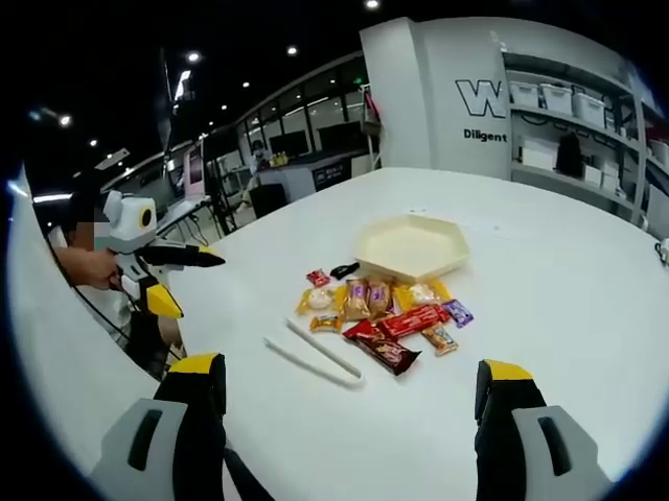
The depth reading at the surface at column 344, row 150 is 266.1 centimeters.
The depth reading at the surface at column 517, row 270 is 30.4 centimeters.
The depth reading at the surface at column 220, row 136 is 210.3 centimeters.
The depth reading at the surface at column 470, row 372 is 19.1 centimeters.
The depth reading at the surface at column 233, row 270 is 46.0 centimeters.
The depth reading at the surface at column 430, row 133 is 210.2 centimeters.
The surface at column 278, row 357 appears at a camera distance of 25.3 centimeters.
